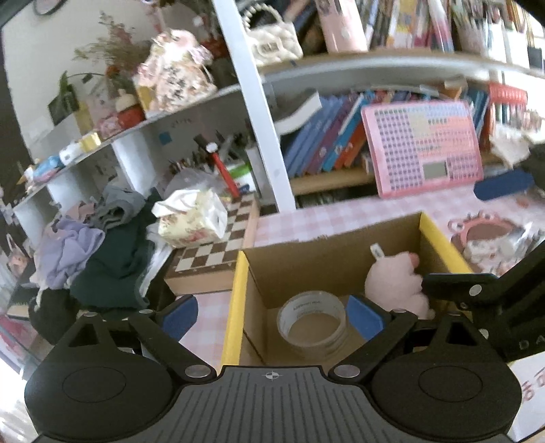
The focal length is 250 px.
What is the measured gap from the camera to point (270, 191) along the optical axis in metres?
0.642

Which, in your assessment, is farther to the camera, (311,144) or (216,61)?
(311,144)

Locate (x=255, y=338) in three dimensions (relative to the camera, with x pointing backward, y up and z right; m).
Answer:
(-0.279, -0.118, -0.021)

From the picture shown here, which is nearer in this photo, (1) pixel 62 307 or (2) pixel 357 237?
(2) pixel 357 237

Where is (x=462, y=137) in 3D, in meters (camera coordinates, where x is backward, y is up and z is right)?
(-0.469, 0.244, 0.466)

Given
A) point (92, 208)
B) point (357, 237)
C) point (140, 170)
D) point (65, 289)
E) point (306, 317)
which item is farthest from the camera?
point (140, 170)

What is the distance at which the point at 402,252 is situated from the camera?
0.993 ft

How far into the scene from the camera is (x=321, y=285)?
33.8 cm

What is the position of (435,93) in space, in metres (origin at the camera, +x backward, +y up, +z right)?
(-0.473, 0.358, 0.406)

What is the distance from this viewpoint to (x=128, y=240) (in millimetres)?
478

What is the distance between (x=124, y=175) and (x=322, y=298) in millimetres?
697

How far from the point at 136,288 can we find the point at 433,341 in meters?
0.452

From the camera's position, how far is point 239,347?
8.49 inches

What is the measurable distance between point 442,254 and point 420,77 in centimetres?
64.4

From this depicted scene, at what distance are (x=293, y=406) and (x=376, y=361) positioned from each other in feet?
0.092

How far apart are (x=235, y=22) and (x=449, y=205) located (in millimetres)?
574

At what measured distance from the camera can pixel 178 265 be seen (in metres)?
0.444

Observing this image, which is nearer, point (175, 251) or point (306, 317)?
point (306, 317)

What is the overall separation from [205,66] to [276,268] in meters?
0.434

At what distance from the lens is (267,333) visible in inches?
13.17

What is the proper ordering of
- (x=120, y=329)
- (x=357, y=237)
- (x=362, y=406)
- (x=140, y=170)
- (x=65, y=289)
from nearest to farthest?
(x=362, y=406)
(x=120, y=329)
(x=357, y=237)
(x=65, y=289)
(x=140, y=170)

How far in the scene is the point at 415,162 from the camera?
503 millimetres

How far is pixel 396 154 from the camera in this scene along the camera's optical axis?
19.90 inches
